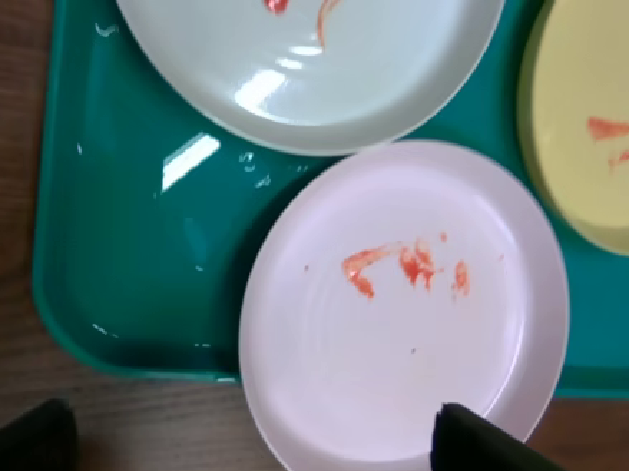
**Question:** If this photo were cropped to just its right half, would most of the pale yellow-green plate at (x=616, y=65) survive the crop?
**Answer:** Yes

**Question:** If a spotlight crossed the photo starting at the right edge, would it light the pale yellow-green plate at (x=616, y=65) after or before lighting the centre?
**Answer:** Before

